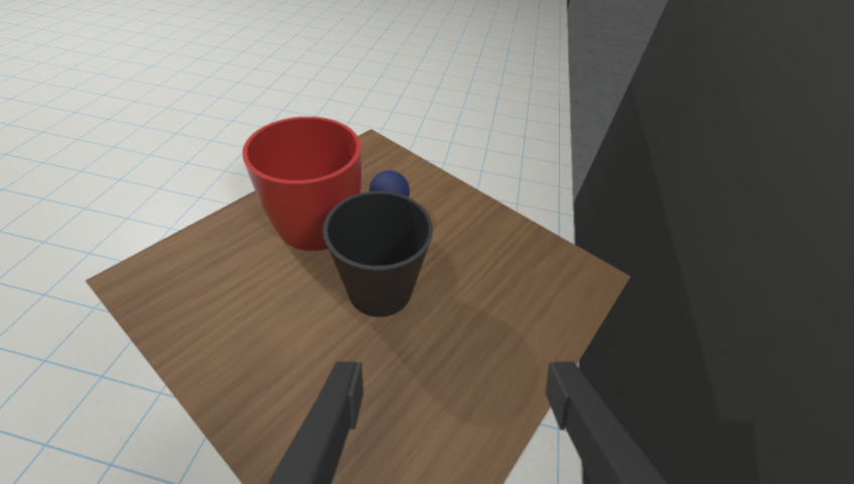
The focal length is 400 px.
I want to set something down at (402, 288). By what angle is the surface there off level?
81°.

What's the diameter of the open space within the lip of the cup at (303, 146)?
9.2 cm.

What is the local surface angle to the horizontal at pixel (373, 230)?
81°.

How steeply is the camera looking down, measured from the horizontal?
48°.

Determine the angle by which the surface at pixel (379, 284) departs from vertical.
9°.

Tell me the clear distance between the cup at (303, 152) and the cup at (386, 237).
1.8 cm.

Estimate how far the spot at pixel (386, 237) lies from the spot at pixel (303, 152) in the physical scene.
13.0 cm.

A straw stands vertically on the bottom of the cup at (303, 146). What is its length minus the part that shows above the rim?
8.7 cm.

